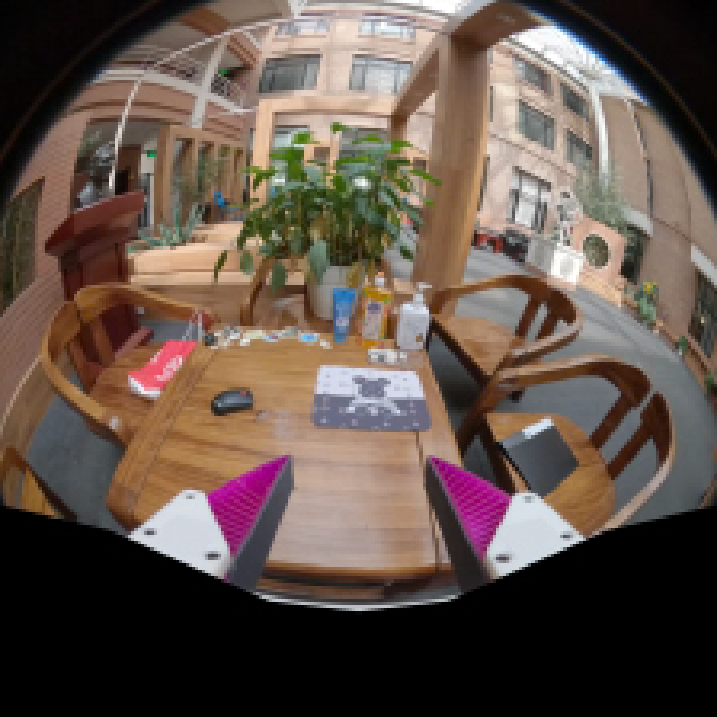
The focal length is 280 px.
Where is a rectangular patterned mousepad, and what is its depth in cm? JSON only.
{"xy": [372, 398], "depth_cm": 63.6}
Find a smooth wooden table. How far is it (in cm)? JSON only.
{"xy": [305, 481], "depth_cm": 43.9}
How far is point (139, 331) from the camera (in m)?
1.528
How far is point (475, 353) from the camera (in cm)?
120.2
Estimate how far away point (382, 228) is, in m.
0.948
